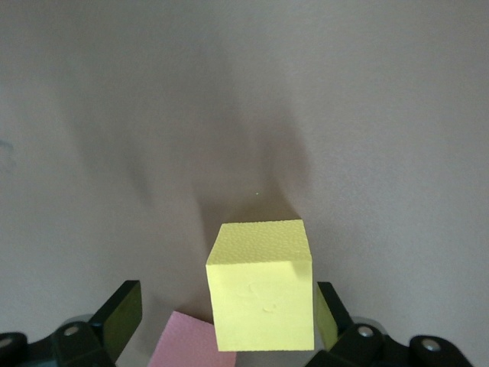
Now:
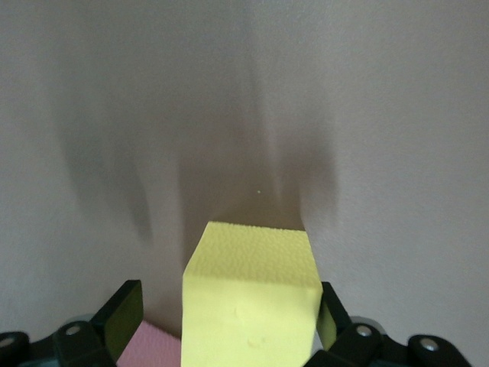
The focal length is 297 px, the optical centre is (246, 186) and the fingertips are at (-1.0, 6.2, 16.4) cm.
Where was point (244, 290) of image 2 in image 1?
[253, 270]
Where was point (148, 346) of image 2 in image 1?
[190, 332]
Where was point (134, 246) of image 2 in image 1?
[164, 253]
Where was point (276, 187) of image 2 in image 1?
[271, 187]
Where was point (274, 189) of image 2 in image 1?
[269, 189]
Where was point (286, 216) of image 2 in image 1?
[284, 209]
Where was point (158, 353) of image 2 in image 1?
[199, 336]
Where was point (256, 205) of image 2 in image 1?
[257, 205]
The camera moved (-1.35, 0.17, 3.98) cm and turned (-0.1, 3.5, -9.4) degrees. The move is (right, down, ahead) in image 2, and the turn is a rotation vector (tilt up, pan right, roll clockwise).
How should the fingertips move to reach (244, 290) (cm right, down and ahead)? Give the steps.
Match in image 1: (253, 270)
Lens distortion: small
Corrected for the turn = (253, 270) rotated by (0.1, -3.5, 9.4) degrees = (221, 268)
Shift in x = 221 - 244 = -23 px
Pixels from centre = 221 - 246 = -25 px
Depth = (focal length × move right - pixels from centre × move ahead) / shift = (297 × (-1.35) - (-25) × 3.98) / (-23) = (-400.95 - (-99.5)) / (-23) = -301.45 / (-23) = 13.1 cm
Right of the camera = (x - centre x) × depth / focal length = (244 - 246) × 13.1 / 297 = -0.1 cm
Down from the camera = (y - centre y) × depth / focal length = (290 - 186) × 13.1 / 297 = 4.6 cm
Offset = (right, down, depth) - fingertips = (-0.1, 4.6, 13.1) - (-1.0, 6.2, 16.4) = (0.9, -1.6, -3.3) cm
Would closing now pinch that exact spot? no
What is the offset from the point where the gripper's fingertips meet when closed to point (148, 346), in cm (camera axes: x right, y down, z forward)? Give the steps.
Match in image 1: (190, 332)
Lens distortion: small
Corrected for the turn = (190, 332) rotated by (0.1, -3.5, 9.4) degrees = (148, 321)
Shift in y = 321 - 346 = -25 px
Pixels from centre = 321 - 186 = 135 px
Depth = (focal length × move down - pixels from centre × move ahead) / shift = (297 × 0.17 - 135 × 3.98) / (-25) = (50.49 - 537.3) / (-25) = -486.81 / (-25) = 19.5 cm
Right of the camera ≈ -6.5 cm
Down from the camera ≈ 10.7 cm
Offset = (right, down, depth) - fingertips = (-6.5, 10.7, 19.5) - (-1.0, 6.2, 16.4) = (-5.5, 4.5, 3.1) cm
Would closing now pinch that exact spot? no
